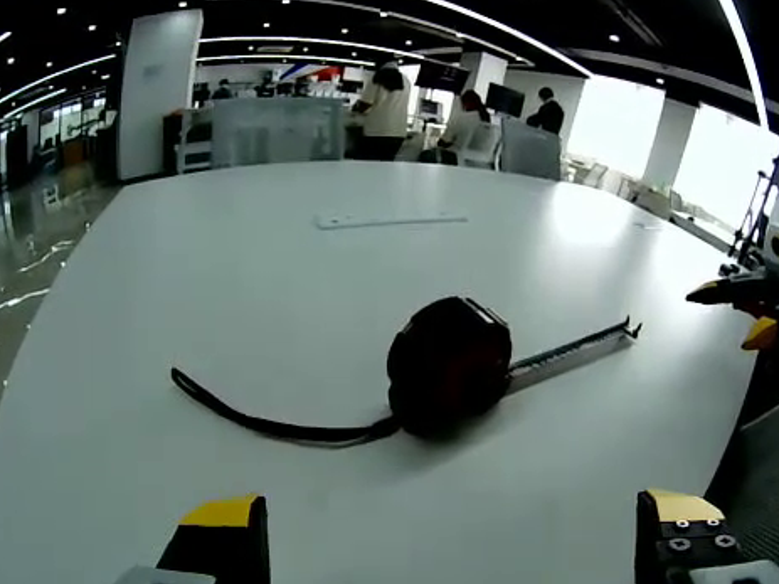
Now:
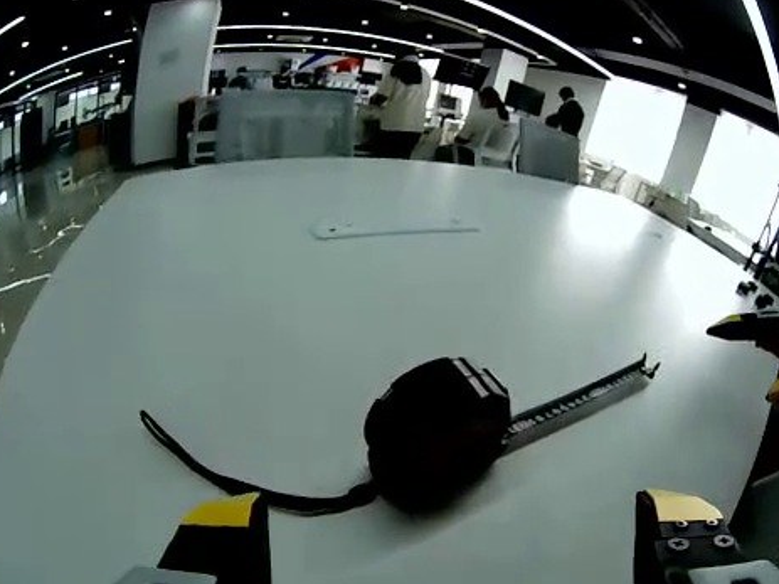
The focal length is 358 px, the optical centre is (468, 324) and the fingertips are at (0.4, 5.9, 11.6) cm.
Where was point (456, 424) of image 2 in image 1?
[468, 345]
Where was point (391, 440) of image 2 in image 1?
[410, 371]
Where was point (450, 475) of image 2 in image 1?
[462, 402]
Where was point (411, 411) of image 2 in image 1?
[428, 342]
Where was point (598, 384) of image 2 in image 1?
[586, 340]
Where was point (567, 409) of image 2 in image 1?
[560, 359]
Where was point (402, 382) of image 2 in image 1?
[419, 317]
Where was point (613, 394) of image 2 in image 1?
[600, 349]
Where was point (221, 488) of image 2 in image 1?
[252, 430]
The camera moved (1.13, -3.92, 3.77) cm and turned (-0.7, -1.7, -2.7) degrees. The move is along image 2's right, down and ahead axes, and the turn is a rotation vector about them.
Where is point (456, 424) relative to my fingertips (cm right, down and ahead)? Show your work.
Match in image 1: (468, 345)
Lens distortion: small
Without the rotation = (468, 345) rotated by (0.7, 1.7, 2.7) degrees = (478, 341)
Disparity in y = 341 - 424 = -83 px
Pixels from centre = 341 - 324 = 17 px
Depth = (focal length · move down - pixels from centre · move ahead) / disparity = (358 · (-3.92) - 17 · 3.77) / (-83) = (-1403.36 - 64.09) / (-83) = -1467.45 / (-83) = 17.7 cm
Right of the camera = (x - centre x) · depth / focal length = (456 - 468) · 17.7 / 358 = -0.6 cm
Down from the camera = (y - centre y) · depth / focal length = (424 - 324) · 17.7 / 358 = 4.9 cm
From the fingertips = (right, down, depth) - fingertips = (-0.6, 4.9, 17.7) - (0.4, 5.9, 11.6) = (-1.0, -1.0, 6.1) cm
Between the fingers? no
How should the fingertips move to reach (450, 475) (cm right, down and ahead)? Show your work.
Match in image 1: (462, 402)
Lens distortion: too large to triangulate
Estimated depth ≈ 20.4 cm
Right of the camera ≈ -1.1 cm
Down from the camera ≈ 9.2 cm
From the fingertips = (right, down, depth) - fingertips = (-1.1, 9.2, 20.4) - (0.4, 5.9, 11.6) = (-1.5, 3.3, 8.8) cm
Between the fingers? no
